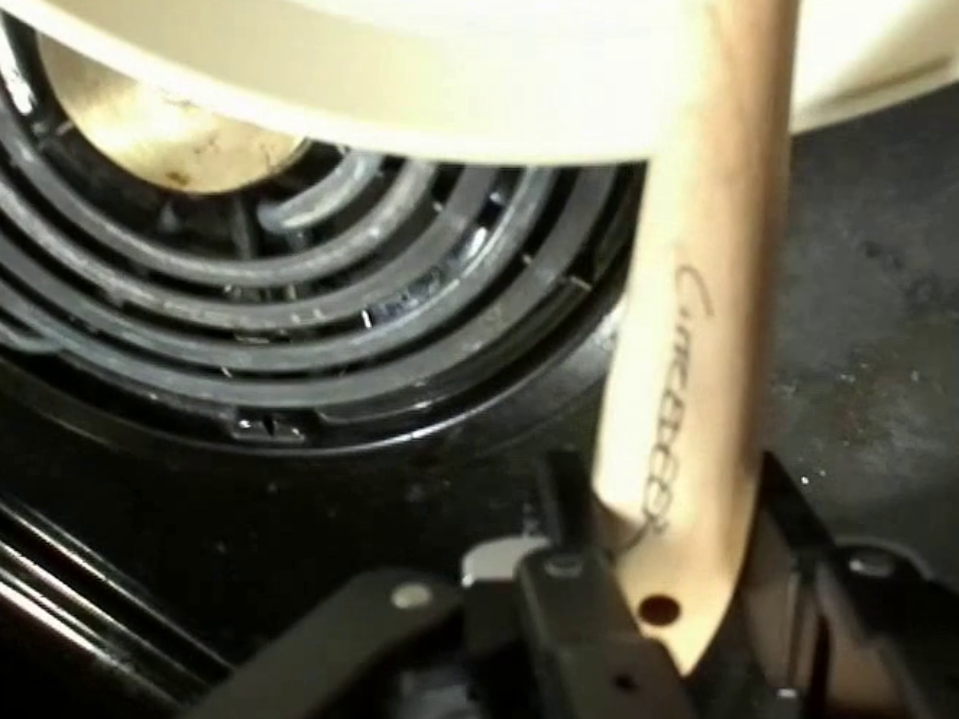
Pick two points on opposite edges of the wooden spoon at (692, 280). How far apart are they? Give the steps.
Real size ≈ 1.9 cm
Opposite edges: (631, 274), (771, 289)
Size in the image = sqrt((771 - 631)^2 + (289 - 274)^2) = 141 px
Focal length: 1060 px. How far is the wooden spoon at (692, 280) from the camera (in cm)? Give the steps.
Depth = focal length * real size / size in the image = 1060 * 1.9 / 141 = 14.3 cm
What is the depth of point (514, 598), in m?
0.13
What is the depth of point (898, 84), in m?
0.15
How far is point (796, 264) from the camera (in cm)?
24.0
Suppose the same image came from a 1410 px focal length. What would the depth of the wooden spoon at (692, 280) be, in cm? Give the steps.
Depth = focal length * real size / size in the image = 1410 * 1.9 / 141 = 19.0 cm
